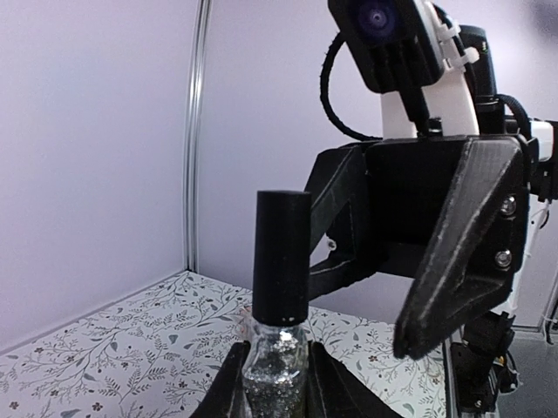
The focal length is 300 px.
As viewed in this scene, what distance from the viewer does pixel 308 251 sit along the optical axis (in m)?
0.07

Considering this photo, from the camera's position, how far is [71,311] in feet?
1.71

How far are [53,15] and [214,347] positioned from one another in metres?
0.72

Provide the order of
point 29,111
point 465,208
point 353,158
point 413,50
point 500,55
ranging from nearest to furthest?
point 465,208
point 413,50
point 353,158
point 29,111
point 500,55

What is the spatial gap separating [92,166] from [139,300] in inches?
12.86

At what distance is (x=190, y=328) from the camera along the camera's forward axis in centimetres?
55.3

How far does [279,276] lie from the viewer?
0.07 m

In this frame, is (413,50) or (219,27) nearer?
(413,50)

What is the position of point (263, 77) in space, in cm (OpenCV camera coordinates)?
(-3.2, -32.9, 71.7)

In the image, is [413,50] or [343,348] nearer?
[413,50]

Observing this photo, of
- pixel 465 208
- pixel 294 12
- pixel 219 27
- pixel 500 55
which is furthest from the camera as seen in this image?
pixel 219 27

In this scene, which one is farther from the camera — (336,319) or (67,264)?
(336,319)

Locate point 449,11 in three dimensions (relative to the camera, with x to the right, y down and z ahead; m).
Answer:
(0.400, -0.446, 0.503)

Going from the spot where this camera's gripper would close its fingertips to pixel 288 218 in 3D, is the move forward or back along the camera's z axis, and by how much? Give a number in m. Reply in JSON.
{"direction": "back", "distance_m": 0.023}

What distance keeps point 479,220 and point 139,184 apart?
735mm

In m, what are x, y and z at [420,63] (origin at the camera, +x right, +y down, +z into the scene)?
(0.061, -0.060, 0.106)

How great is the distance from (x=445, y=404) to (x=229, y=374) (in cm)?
48.5

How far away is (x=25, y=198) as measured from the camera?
0.41m

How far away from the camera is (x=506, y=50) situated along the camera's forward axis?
0.46m

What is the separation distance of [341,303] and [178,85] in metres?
0.73

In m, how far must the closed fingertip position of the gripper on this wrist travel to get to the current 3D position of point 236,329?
0.52

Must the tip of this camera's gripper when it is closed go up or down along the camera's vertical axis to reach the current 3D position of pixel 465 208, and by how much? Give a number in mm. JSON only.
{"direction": "up", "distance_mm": 51}

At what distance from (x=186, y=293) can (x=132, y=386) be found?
0.34 meters

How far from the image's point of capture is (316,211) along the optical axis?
11.3 centimetres

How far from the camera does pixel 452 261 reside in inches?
2.46

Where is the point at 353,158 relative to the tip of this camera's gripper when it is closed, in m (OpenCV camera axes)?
(0.036, -0.074, 0.042)

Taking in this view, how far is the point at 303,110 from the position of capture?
2.258 ft
